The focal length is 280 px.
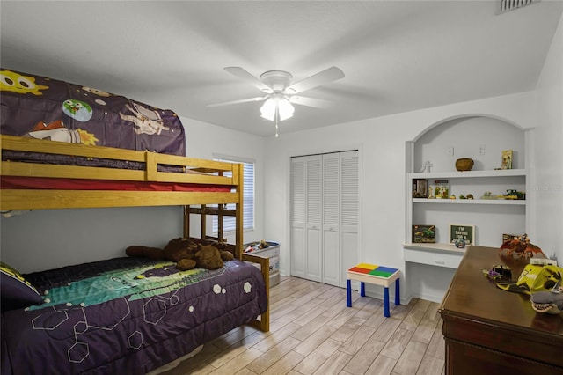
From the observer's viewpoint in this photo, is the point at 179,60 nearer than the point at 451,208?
Yes

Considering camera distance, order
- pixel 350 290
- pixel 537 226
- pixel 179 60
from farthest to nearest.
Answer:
pixel 350 290 → pixel 537 226 → pixel 179 60

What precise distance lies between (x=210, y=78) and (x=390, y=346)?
2.94 metres

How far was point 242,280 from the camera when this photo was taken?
2643 millimetres

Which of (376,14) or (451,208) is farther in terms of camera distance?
(451,208)

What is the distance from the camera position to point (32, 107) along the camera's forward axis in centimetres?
187

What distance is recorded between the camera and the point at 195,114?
3609 millimetres

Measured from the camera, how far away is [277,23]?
1665 millimetres

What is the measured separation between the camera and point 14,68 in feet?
7.30

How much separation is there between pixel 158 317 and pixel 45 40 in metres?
2.02

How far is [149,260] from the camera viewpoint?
296 cm

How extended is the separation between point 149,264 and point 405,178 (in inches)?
123

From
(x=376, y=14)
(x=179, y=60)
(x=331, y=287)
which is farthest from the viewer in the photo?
(x=331, y=287)

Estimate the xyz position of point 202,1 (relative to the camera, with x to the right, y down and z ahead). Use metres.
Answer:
(-0.42, -0.99, 1.48)

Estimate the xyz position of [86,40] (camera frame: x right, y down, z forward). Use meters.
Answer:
(-1.28, -0.97, 1.84)

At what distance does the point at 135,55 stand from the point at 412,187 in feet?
10.8

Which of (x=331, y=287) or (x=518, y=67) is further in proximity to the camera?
(x=331, y=287)

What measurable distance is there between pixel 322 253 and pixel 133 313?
9.85ft

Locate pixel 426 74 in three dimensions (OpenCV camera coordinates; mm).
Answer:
(1245, -973, 2402)

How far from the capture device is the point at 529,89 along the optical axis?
9.02 feet

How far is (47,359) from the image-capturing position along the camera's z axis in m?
1.51

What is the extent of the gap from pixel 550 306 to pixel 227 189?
248 cm

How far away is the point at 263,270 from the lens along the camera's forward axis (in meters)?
2.91
